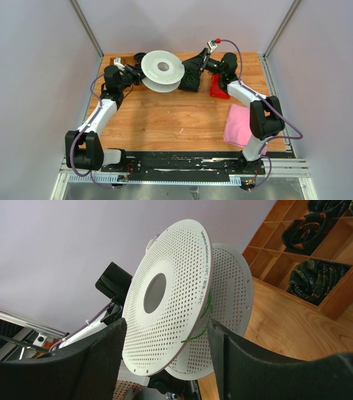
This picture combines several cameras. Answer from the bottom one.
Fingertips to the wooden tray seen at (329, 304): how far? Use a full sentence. The gap between the jaw tips and the wooden tray seen at (329, 304) is about 30.8 cm.
